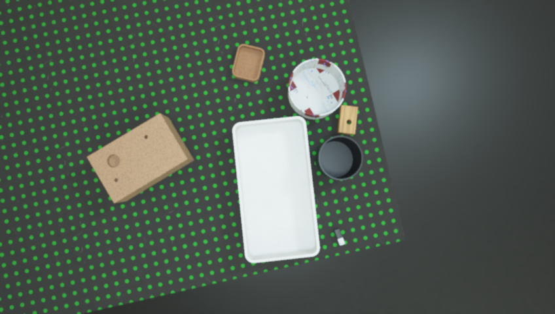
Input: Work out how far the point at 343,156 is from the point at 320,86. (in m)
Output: 0.168 meters.
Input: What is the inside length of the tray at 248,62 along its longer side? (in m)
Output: 0.070 meters.
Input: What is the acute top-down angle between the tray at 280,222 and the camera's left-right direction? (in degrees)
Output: 84°.
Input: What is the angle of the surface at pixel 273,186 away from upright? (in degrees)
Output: 90°.
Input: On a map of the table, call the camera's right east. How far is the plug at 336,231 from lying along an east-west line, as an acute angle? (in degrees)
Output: 69°.
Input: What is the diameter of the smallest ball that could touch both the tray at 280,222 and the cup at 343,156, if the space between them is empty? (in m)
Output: 0.015 meters.
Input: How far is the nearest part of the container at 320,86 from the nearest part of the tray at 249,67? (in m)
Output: 0.070 meters.
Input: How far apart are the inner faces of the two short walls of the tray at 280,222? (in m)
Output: 0.290 meters.
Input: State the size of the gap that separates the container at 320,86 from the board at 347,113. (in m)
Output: 0.005 meters.
